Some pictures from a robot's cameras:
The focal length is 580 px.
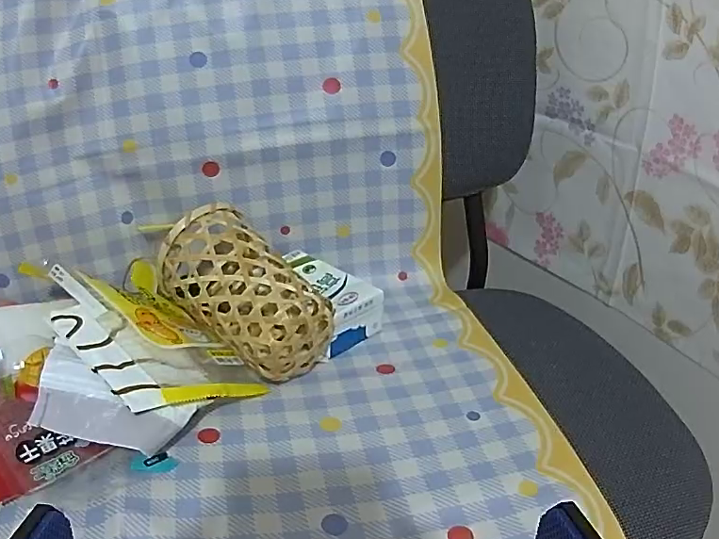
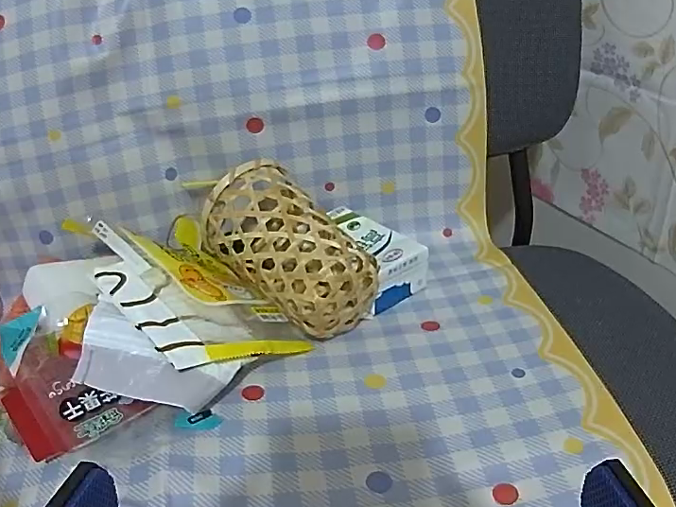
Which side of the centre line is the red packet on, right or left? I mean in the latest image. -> left
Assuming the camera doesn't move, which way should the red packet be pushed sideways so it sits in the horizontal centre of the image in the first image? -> right
